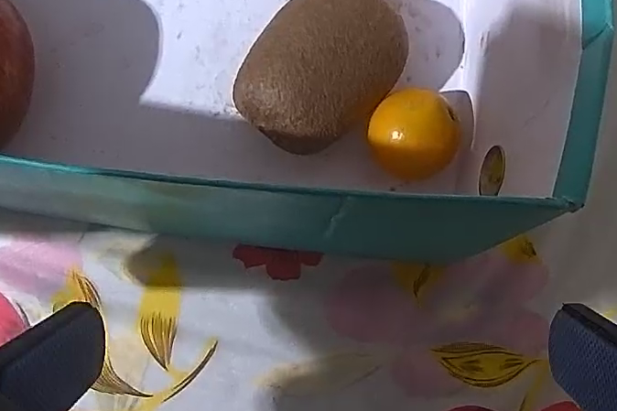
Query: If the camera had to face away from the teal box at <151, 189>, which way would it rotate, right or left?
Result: right
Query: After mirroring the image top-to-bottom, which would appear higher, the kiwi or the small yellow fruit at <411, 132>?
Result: the small yellow fruit
